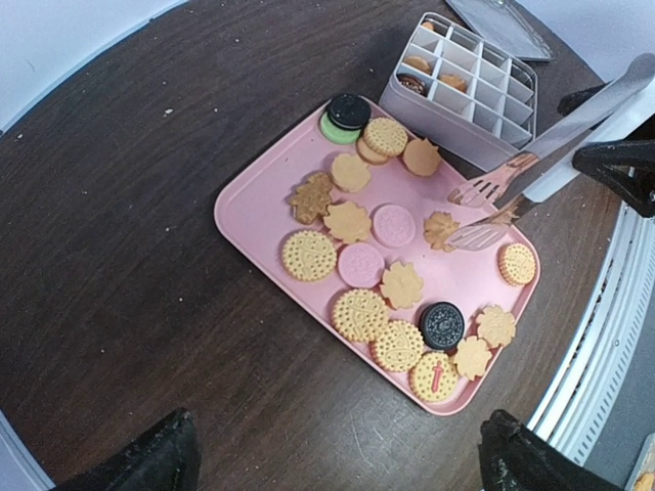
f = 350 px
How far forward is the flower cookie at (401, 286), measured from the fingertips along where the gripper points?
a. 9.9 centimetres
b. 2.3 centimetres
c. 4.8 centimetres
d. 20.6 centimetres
d. 20.6 centimetres
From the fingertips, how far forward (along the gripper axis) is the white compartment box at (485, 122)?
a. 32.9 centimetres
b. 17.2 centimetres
a. 32.9 centimetres
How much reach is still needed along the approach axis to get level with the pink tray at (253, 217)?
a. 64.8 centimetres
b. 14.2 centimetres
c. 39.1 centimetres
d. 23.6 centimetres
d. 23.6 centimetres
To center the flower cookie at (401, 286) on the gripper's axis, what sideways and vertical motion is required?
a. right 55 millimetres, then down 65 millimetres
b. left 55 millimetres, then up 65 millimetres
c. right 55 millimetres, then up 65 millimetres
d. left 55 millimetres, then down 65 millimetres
a. right 55 millimetres, then down 65 millimetres
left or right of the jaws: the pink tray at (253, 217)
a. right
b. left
b. left
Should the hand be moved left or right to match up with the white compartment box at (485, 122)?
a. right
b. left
a. right
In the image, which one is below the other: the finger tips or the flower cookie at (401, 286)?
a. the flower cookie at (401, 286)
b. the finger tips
b. the finger tips
